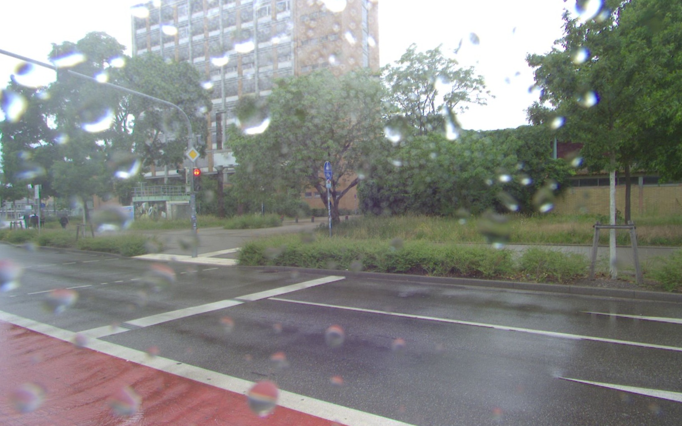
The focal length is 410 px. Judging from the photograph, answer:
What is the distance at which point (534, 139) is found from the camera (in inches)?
997

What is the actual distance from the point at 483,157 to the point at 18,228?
30670 millimetres

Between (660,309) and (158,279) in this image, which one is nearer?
(660,309)

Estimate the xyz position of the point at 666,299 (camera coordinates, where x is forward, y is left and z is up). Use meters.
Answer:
(6.91, -5.55, -1.41)

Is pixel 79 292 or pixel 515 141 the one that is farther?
pixel 515 141

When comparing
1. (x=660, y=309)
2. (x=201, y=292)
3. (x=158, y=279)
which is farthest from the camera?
(x=158, y=279)

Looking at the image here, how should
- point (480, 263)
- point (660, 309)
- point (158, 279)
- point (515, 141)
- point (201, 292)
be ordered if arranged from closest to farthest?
point (660, 309)
point (201, 292)
point (480, 263)
point (158, 279)
point (515, 141)

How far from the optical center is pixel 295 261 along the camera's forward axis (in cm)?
1162

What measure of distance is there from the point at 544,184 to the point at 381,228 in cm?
1266

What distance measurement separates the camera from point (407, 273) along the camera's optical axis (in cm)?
984

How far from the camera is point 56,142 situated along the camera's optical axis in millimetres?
46700

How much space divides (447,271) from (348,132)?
11.3 m

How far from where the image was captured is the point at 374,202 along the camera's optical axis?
2964cm

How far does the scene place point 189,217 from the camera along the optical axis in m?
35.2

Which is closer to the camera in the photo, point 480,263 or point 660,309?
point 660,309

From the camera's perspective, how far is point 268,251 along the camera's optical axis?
1213cm

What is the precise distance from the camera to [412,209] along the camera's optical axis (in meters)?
29.2

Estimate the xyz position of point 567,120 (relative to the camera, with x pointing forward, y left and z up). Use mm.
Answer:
(8033, -4453, 1742)

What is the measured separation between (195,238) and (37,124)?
3152cm

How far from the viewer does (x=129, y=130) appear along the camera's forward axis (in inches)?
2005

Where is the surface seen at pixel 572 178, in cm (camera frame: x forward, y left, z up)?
(2499, -1423, 206)

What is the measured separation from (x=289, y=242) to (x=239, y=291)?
3996mm

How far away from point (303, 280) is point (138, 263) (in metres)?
7.10
